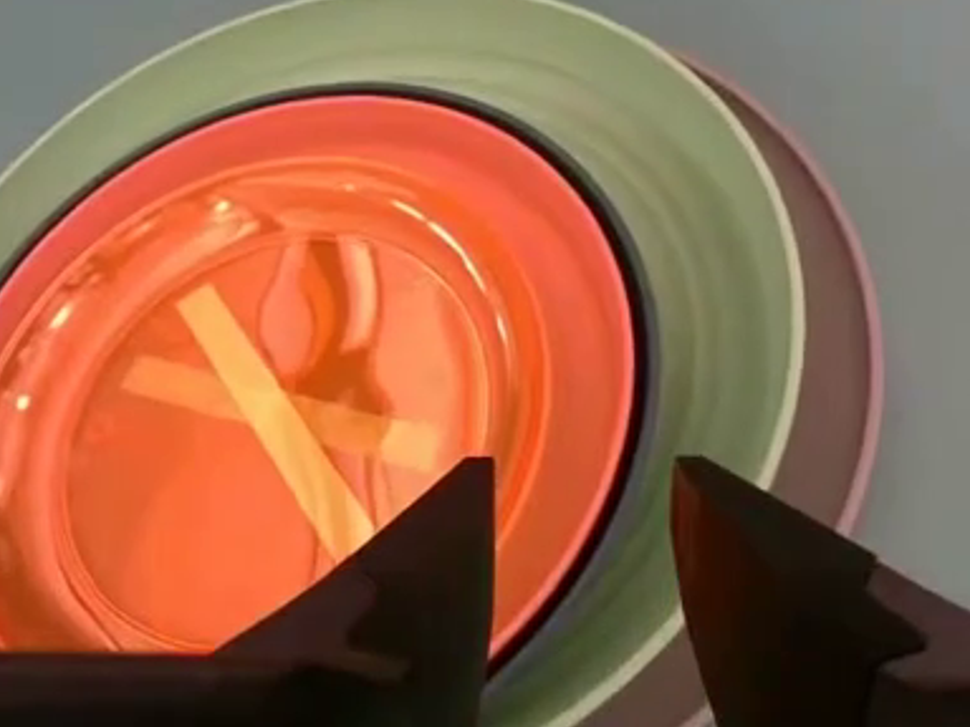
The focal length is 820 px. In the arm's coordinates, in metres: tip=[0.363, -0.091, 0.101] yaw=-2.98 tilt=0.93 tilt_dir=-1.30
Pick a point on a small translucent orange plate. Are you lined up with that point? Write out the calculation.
Small translucent orange plate: pixel (271, 430)
Going straight down, the gripper lands at: (603, 619)
Error right in the image ≈ -0.088 m
Error up in the image ≈ 0.058 m
Image right, in the arm's axes = (cos(yaw), sin(yaw)) = (cos(-2.98), sin(-2.98)) = (-0.987, -0.161)
Image up, in the arm's axes = (-sin(yaw), cos(yaw)) = (0.161, -0.987)
Move = error right × image right + error up × image up = -0.088 × (-0.987, -0.161) + 0.058 × (0.161, -0.987) = (0.096, -0.043) m
Goal = tip + move = (0.363, -0.091) + (0.096, -0.043) = (0.459, -0.134) m
Distance to move = √(0.096² + (-0.043)²) = 0.105 m
Lined up (within 0.02 m)? 0.105 ≥ 0.02, so no
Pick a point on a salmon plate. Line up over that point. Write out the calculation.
Salmon plate: pixel (564, 316)
Going straight down, the gripper lands at: (603, 619)
Error right in the image ≈ -0.006 m
Error up in the image ≈ 0.076 m
Image right, in the arm's axes = (cos(yaw), sin(yaw)) = (cos(-2.98), sin(-2.98)) = (-0.987, -0.161)
Image up, in the arm's axes = (-sin(yaw), cos(yaw)) = (0.161, -0.987)
Move = error right × image right + error up × image up = -0.006 × (-0.987, -0.161) + 0.076 × (0.161, -0.987) = (0.018, -0.074) m
Goal = tip + move = (0.363, -0.091) + (0.018, -0.074) = (0.381, -0.165) m
Distance to move = √(0.018² + (-0.074)²) = 0.076 m
Lined up already (within 0.02 m)? 0.076 ≥ 0.02, so no
